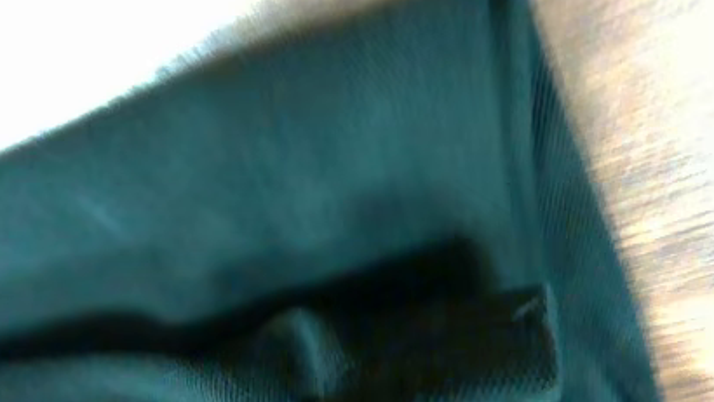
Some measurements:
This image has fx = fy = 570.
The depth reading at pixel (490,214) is 11 cm.
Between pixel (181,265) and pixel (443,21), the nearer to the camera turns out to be pixel (443,21).
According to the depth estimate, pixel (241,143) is 11 cm from the camera.
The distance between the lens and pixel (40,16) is 11 cm.
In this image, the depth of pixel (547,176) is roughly 11 cm.
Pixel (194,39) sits 11 cm from the camera.
